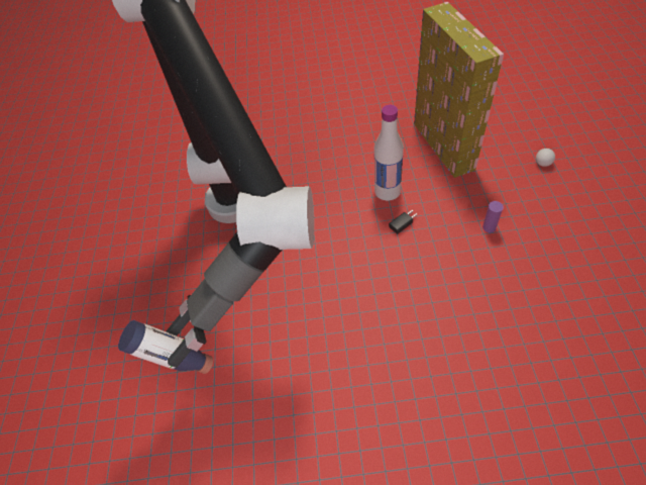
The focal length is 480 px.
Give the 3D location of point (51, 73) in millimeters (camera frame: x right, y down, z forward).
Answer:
(-851, -531, 1494)

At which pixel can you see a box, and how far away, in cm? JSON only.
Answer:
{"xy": [454, 87], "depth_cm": 95.0}

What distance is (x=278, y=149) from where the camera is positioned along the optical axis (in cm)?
120.3

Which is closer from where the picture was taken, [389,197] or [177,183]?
[389,197]

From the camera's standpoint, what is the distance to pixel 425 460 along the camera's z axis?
762mm

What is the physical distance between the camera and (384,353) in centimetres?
87.1

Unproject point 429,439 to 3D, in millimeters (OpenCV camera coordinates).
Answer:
(174, 322, 780)

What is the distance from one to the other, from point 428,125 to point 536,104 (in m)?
0.31

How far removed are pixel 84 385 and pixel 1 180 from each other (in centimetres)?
67.2

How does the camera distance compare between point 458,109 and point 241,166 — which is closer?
point 241,166

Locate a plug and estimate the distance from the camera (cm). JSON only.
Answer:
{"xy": [402, 222], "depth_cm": 101.4}

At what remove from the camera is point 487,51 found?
0.86m

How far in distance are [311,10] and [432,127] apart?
728 millimetres

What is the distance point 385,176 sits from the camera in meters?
1.01

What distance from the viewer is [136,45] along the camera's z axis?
5.045 ft

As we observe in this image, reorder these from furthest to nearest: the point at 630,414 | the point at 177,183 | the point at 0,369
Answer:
the point at 177,183, the point at 0,369, the point at 630,414

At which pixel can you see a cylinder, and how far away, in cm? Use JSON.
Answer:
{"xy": [493, 216], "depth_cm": 95.5}

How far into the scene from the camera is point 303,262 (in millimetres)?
1001

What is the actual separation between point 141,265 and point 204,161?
276 mm

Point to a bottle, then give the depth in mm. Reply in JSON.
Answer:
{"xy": [159, 348], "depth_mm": 701}

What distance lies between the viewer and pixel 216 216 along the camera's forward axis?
42.00 inches
